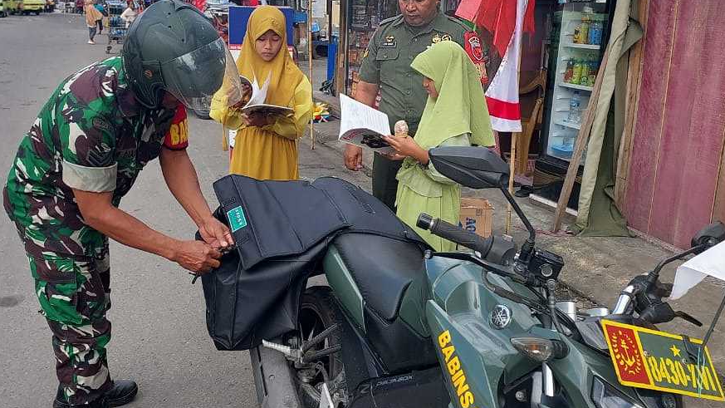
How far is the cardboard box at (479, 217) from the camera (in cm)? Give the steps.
Opposite edges: (479, 197), (479, 235)
Physical span ~ 20.4 cm
Apparent span = 235 - 197 = 38 px
Focal length ~ 680 px
Depth = focal length * physical span / apparent span = 680 * 20.4 / 38 = 365.1 cm
